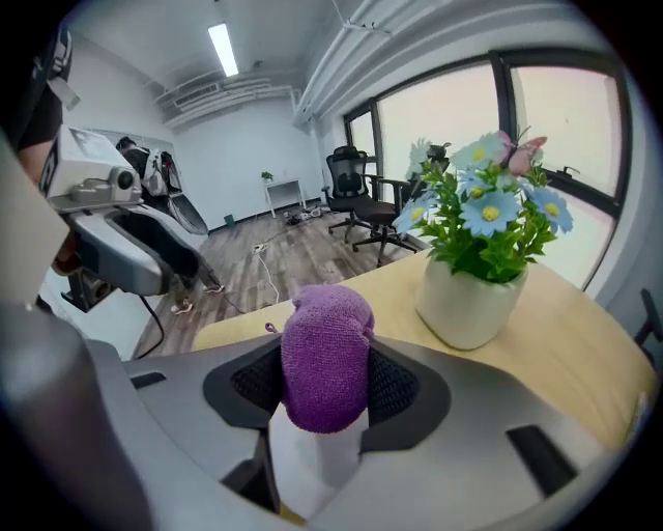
How far off is point <385, 314> from whoever took this picture? Tell me briefly.
0.18 metres, roughly.

If I'm looking through this camera, how far away is point <316, 163>? Tell me briefly.
Looks like 3.23 metres.

Need to know the nearer one: point <343, 260> or point <313, 180>. Tell me briefly.
Point <343, 260> is the nearer one.

How much deeper does point <300, 171> sit in the image than point <335, 249>? Tell me briefly.
Estimated 1.52 metres.

depth of point <241, 233>
Tell me briefly.
2.85 metres, roughly.

Taking depth into account, what's the distance between point <343, 260> and point <385, 314>? Tell me briefly.
About 1.43 metres.

